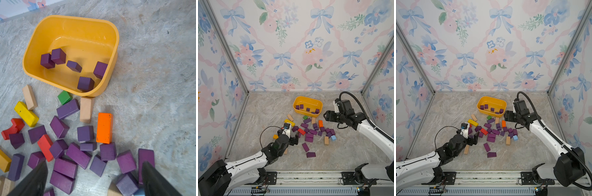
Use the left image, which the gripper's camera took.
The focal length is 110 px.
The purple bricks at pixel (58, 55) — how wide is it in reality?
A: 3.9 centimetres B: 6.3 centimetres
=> A: 3.9 centimetres
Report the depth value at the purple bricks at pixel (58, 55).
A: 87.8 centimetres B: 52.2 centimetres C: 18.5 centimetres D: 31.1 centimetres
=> D: 31.1 centimetres
